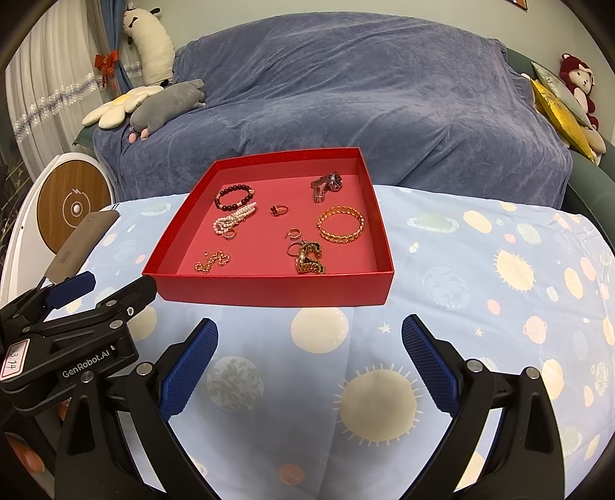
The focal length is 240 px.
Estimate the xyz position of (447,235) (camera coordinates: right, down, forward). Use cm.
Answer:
(17.4, -1.8, 25.7)

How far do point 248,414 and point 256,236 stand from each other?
205mm

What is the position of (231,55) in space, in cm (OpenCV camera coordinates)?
(-43.4, -110.6, 96.0)

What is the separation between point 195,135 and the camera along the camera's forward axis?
74.5 centimetres

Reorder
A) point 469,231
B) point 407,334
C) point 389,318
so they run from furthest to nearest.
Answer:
point 469,231 > point 389,318 > point 407,334

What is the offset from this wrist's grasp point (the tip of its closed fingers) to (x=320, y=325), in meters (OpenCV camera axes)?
(0.010, 0.030, 0.074)

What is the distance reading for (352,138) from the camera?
66.8 cm

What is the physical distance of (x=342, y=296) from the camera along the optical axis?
0.649 ft

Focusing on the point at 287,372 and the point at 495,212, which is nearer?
the point at 287,372

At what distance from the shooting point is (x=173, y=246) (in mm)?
257

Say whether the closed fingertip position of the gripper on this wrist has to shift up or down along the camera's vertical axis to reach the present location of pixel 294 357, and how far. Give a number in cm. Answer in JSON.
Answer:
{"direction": "down", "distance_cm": 5.4}

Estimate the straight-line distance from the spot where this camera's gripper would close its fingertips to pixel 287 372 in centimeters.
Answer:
8.1

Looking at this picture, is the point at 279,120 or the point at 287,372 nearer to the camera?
the point at 287,372

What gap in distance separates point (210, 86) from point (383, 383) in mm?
1497

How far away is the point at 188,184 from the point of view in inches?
33.15

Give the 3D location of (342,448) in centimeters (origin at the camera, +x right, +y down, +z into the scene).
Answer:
(2.6, 14.6, 12.7)

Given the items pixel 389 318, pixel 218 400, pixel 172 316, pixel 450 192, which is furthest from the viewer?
pixel 450 192

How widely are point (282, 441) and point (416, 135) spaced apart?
2.581 ft

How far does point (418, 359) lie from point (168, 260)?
10.56 inches

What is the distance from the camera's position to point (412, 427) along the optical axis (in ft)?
0.425

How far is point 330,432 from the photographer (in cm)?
13.8

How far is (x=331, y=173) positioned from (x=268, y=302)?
0.224 metres

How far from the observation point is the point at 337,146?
689 mm

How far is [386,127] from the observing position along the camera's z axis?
24.94 inches

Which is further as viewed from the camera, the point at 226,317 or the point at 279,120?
the point at 279,120

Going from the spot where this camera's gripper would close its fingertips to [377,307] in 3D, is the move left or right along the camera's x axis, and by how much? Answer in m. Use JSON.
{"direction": "right", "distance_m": 0.064}

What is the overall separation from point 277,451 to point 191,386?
11.8 centimetres
